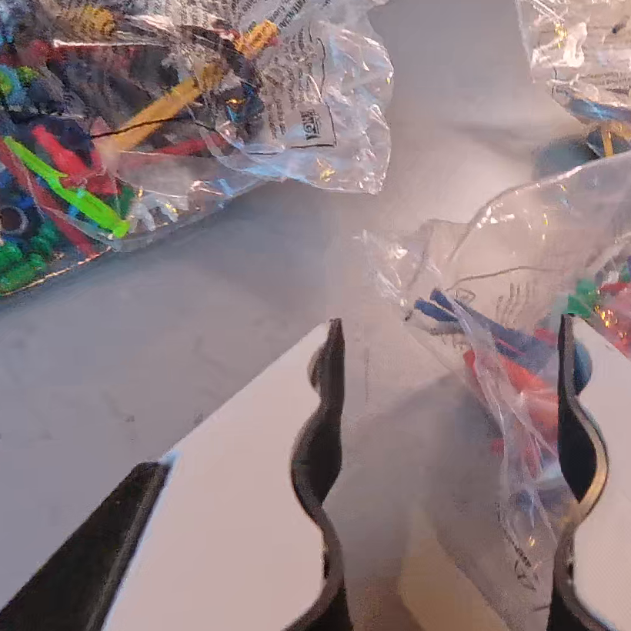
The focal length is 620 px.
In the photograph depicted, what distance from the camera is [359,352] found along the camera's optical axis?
21.4 cm

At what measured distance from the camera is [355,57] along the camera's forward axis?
24.2 centimetres

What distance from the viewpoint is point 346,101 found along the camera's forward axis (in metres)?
0.233

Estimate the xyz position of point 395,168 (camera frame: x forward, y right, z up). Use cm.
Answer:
(27.7, 3.8, 6.2)

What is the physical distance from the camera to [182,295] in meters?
0.219

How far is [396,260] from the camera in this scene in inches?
7.48

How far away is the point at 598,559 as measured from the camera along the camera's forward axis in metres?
0.068

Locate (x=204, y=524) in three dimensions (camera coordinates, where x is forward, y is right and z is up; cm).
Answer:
(8.5, -1.4, -2.8)

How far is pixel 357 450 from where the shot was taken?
0.190 m

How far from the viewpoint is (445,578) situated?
16.7cm

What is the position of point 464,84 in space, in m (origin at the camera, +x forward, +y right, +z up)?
(0.330, 0.082, 0.119)

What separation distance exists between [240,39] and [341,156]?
0.165 feet

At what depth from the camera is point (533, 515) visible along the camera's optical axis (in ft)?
0.556
